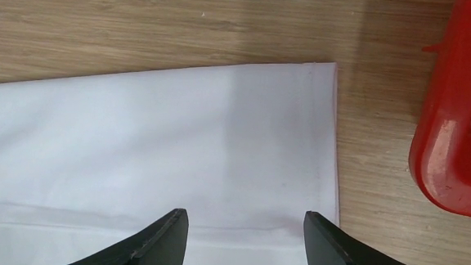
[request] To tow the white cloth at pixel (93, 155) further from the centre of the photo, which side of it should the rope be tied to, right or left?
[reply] left
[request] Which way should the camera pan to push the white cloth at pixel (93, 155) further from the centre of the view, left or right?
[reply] right
